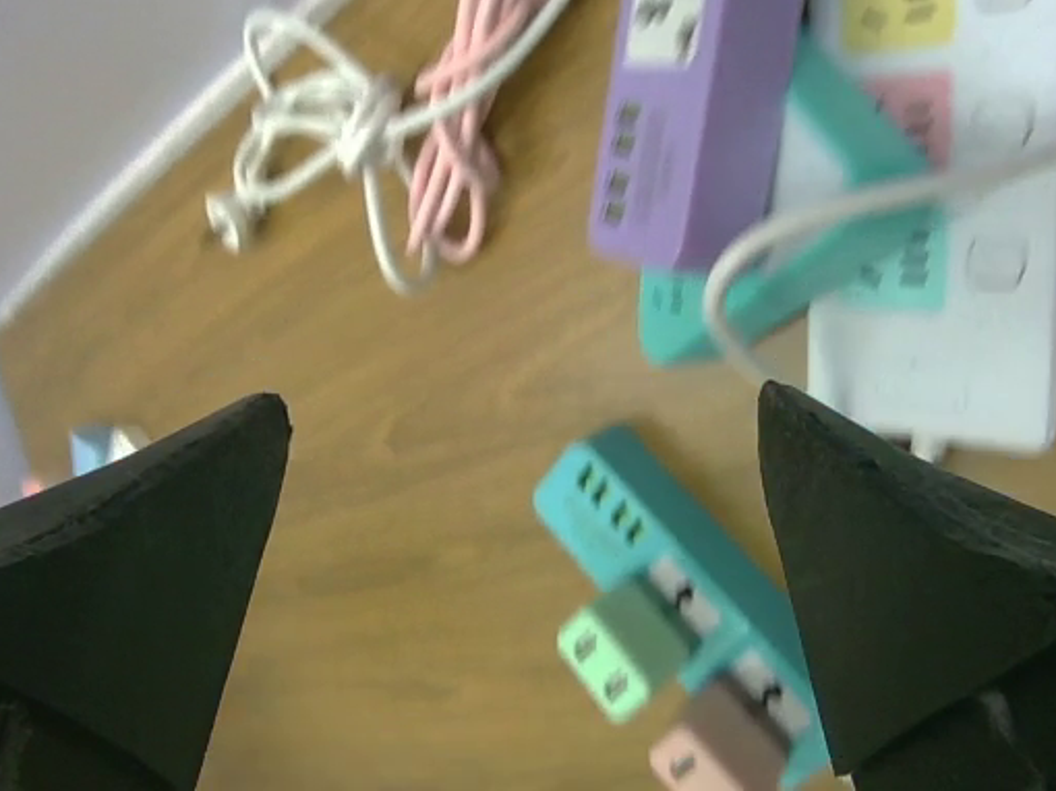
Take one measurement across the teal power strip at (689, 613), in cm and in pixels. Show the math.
True span ≈ 8.7 cm
Edge pixels: (596, 700), (748, 559)
Span in the image = √((748 - 596)² + (700 - 559)²) = 207 px
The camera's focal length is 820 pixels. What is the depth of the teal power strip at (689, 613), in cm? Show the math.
Distance = focal length · true span / span in the image = 820 · 8.7 / 207 = 34.5 cm
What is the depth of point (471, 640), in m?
0.467
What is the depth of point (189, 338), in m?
0.598
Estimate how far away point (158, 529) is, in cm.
10.0
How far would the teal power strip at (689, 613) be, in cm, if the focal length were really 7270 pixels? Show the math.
Distance = focal length · true span / span in the image = 7270 · 8.7 / 207 = 305.6 cm
